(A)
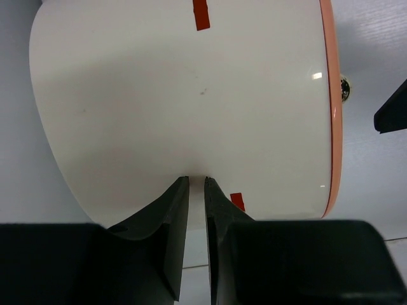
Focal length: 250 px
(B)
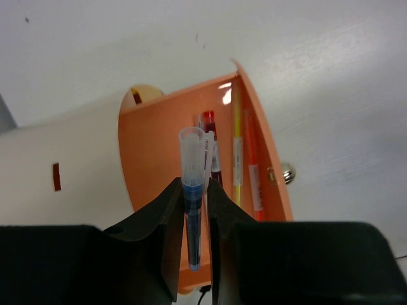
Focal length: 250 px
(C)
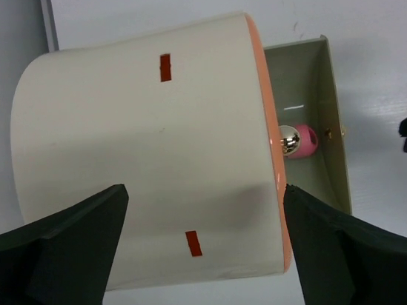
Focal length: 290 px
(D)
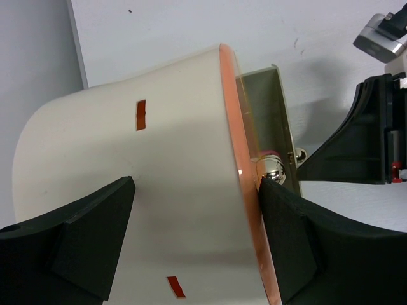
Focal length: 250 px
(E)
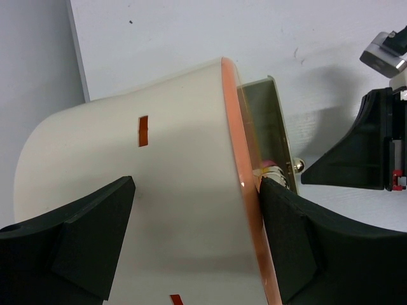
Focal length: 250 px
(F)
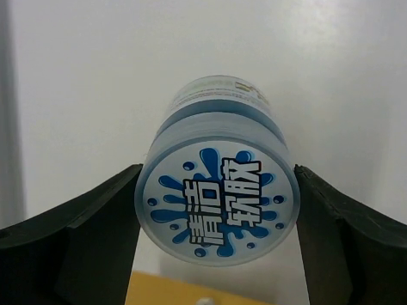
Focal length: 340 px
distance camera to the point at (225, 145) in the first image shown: 13.8 cm
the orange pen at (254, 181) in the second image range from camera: 24.2 cm
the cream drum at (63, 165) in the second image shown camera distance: 19.1 cm
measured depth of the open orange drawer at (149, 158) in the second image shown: 24.2 cm
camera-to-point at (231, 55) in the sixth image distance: 39.2 cm
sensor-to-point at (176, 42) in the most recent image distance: 41.2 cm
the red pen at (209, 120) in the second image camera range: 23.0 cm
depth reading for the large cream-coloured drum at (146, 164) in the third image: 17.7 cm
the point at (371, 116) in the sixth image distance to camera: 35.4 cm
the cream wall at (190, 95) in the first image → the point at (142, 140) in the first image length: 3.9 cm
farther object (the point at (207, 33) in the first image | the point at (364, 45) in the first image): the point at (364, 45) in the first image
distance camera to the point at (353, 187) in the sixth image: 38.2 cm
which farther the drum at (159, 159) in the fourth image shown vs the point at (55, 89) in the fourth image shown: the point at (55, 89) in the fourth image shown
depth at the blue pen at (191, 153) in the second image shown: 11.0 cm
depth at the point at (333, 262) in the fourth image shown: 6.5 cm
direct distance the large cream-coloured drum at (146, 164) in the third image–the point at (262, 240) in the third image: 8.7 cm
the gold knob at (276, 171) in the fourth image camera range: 16.8 cm
